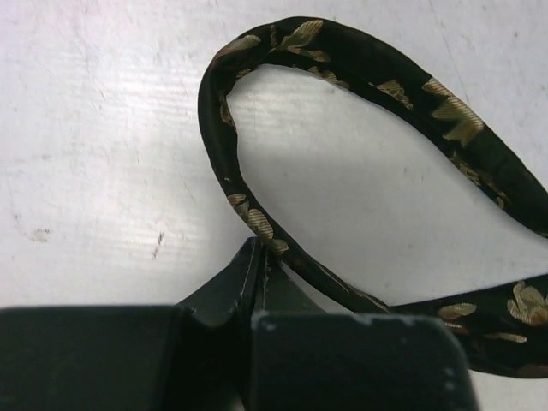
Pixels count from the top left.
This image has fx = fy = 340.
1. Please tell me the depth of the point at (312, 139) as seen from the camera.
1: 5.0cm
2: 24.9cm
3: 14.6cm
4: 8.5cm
3
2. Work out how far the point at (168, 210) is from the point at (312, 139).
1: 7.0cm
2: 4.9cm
1
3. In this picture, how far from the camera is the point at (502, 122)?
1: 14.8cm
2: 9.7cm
1
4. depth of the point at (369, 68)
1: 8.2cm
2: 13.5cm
2
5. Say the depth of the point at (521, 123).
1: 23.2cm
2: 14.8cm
2
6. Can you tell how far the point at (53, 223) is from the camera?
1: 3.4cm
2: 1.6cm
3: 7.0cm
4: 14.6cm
4
